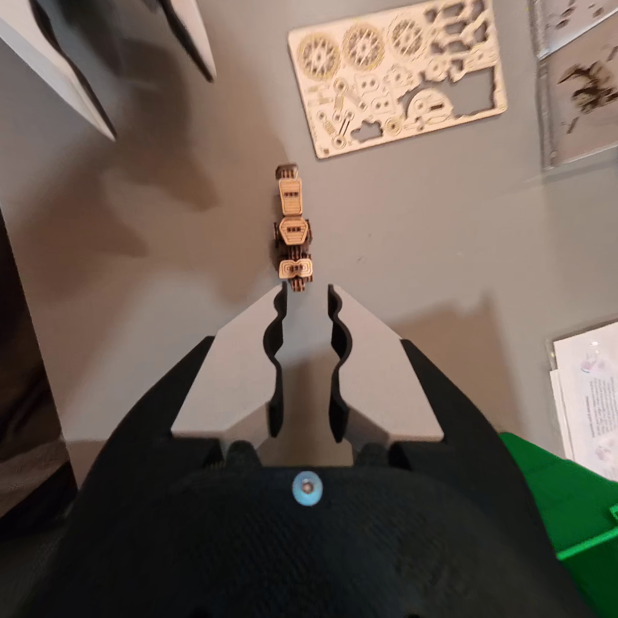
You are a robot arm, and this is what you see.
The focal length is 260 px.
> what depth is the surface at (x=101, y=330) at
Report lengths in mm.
The photo places the surface at (x=101, y=330) at a depth of 202 mm.
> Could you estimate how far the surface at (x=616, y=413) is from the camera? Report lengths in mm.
The surface at (x=616, y=413) sits 259 mm from the camera.
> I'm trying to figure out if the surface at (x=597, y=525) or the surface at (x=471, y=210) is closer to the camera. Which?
Of the two, the surface at (x=597, y=525) and the surface at (x=471, y=210), the one nearest the camera is the surface at (x=597, y=525).
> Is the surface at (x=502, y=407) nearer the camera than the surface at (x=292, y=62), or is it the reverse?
Of the surface at (x=502, y=407) and the surface at (x=292, y=62), the shallower in depth is the surface at (x=292, y=62).
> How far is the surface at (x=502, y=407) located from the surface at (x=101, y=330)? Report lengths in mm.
The real-world distance between the surface at (x=502, y=407) and the surface at (x=101, y=330) is approximately 356 mm.
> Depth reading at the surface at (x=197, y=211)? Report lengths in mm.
The surface at (x=197, y=211) lies at roughly 202 mm from the camera.
